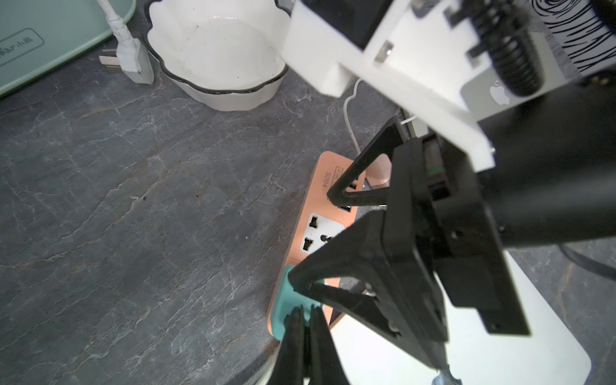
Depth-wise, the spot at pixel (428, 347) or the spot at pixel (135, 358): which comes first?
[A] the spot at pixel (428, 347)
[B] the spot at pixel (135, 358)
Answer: [A] the spot at pixel (428, 347)
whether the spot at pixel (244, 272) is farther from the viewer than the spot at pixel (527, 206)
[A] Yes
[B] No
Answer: [A] Yes
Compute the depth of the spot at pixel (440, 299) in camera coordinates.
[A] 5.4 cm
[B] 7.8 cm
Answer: [B] 7.8 cm
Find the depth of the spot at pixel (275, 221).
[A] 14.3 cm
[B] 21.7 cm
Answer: [B] 21.7 cm
